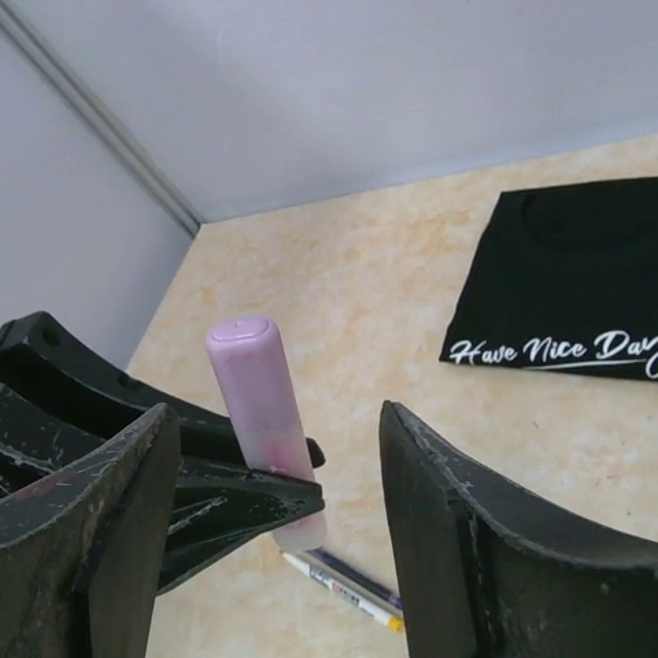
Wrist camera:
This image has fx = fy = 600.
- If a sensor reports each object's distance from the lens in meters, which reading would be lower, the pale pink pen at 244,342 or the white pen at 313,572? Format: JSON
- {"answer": "the pale pink pen"}
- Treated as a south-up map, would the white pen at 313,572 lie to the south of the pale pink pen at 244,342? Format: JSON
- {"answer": "no"}
